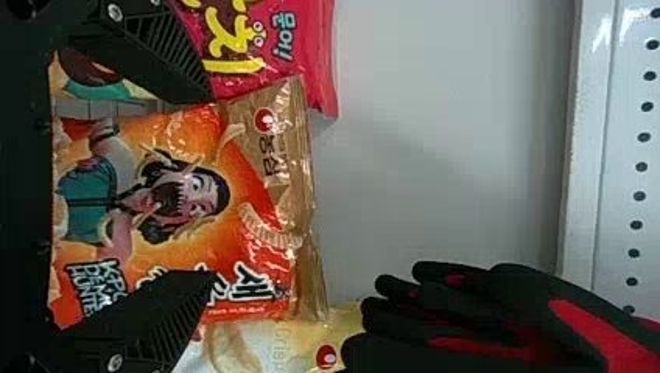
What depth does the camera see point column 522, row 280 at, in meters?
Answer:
That's 0.146m.
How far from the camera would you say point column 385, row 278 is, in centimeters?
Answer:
That's 20.8cm.
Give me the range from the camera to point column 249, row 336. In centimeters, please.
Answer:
Roughly 24.7cm.
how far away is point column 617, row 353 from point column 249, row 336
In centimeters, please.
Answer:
~21.3cm
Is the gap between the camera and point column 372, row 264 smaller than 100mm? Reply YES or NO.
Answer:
NO
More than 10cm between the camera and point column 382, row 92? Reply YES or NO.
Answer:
YES
